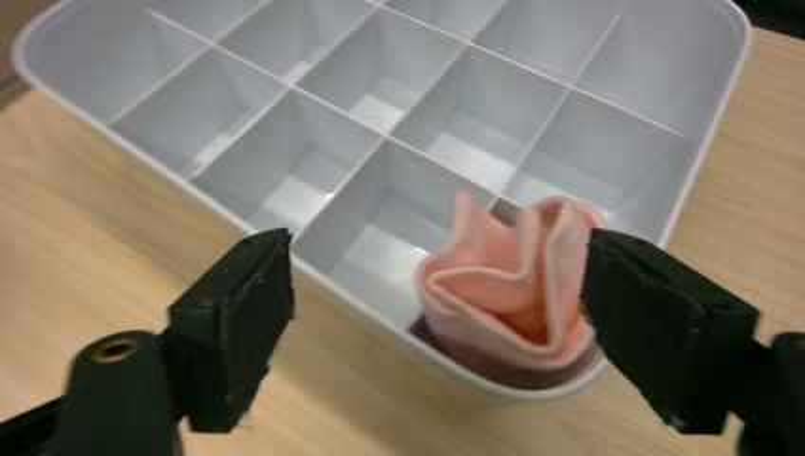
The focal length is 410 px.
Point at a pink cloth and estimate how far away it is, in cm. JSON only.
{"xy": [498, 284], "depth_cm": 13.6}
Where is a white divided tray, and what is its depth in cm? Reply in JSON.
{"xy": [323, 111], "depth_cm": 21.7}
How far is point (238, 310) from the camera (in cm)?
6.7
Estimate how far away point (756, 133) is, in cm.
27.0
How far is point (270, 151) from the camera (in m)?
0.228
